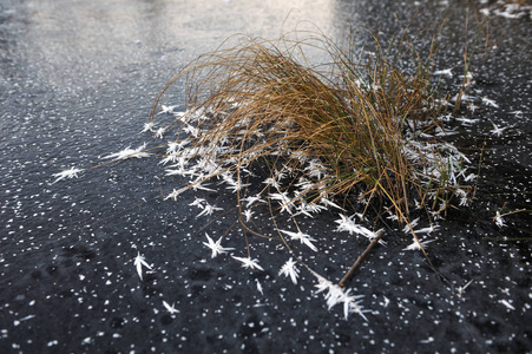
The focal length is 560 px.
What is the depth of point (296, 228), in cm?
79.0
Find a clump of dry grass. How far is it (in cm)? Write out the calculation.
Location: (319, 122)
Edge pixels: (161, 93), (460, 155)
Apparent size = sqrt((460 - 161)**2 + (155 - 93)**2) = 305 px
Real size ~ 48.0 cm
Distance = focal length * real size / apparent size = 560 * 48.0 / 305 = 88.1 cm
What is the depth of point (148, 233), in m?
0.788
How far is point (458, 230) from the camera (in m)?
0.773
